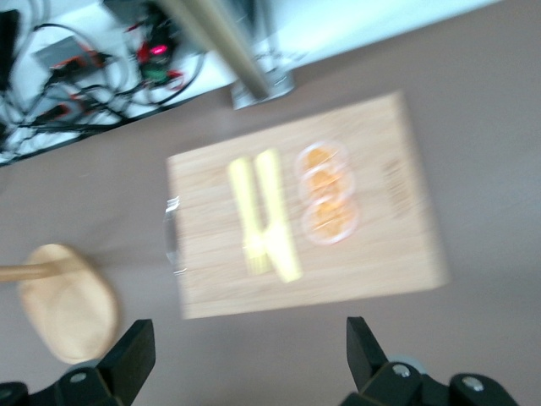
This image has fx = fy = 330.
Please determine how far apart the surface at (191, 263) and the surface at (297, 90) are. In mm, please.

Approximately 289 millimetres.

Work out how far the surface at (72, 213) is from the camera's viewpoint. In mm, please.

That's 546 millimetres.

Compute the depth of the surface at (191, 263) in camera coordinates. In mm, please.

Roughly 461 millimetres.

